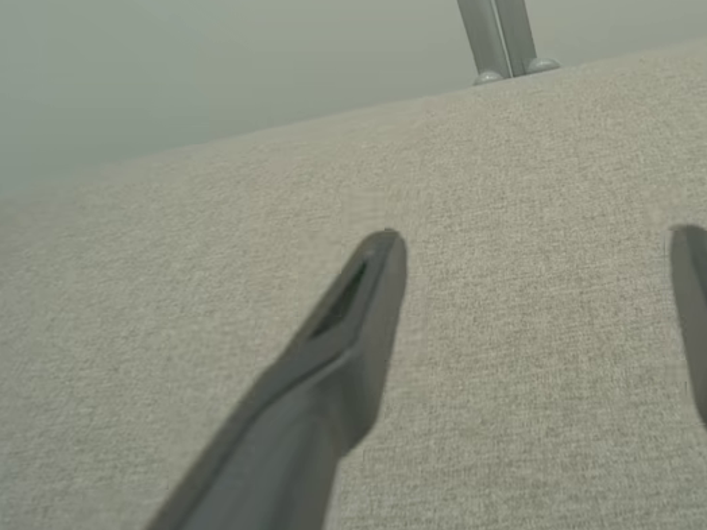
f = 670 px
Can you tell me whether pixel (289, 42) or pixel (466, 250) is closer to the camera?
Pixel (466, 250) is the nearer one.
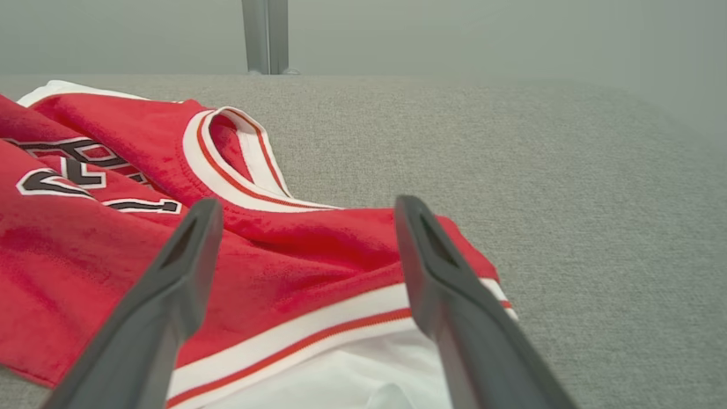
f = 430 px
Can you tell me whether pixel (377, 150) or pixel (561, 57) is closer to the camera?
Pixel (377, 150) is the nearer one.
